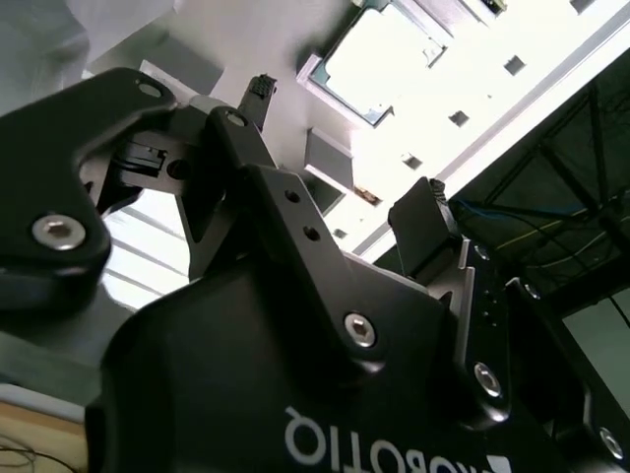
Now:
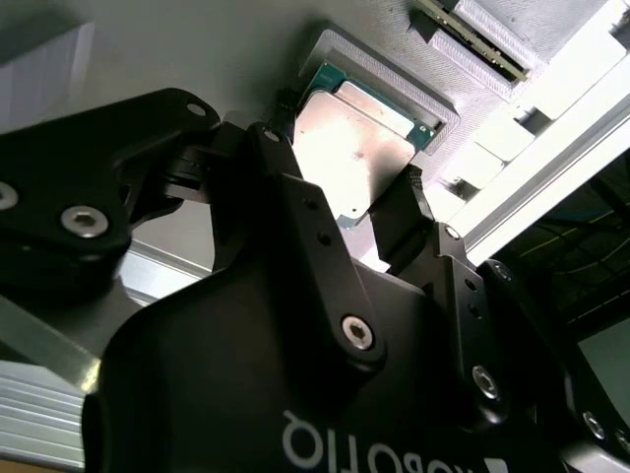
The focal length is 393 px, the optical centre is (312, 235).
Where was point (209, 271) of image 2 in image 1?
hidden
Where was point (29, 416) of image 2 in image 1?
hidden
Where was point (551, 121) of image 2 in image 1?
[524, 65]
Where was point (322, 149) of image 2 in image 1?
[360, 67]
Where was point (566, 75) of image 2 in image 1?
[536, 28]
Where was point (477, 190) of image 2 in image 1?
[468, 119]
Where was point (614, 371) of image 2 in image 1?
hidden
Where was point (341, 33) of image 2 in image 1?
out of view
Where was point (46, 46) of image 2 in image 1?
out of view
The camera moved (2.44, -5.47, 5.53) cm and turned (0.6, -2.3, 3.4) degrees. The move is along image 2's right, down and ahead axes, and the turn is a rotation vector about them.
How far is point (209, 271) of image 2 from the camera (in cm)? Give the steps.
In image 1: hidden, so can't triangulate
Depth ≈ 22.4 cm
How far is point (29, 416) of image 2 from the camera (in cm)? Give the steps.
In image 1: hidden, so can't triangulate
Depth ≈ 35.6 cm
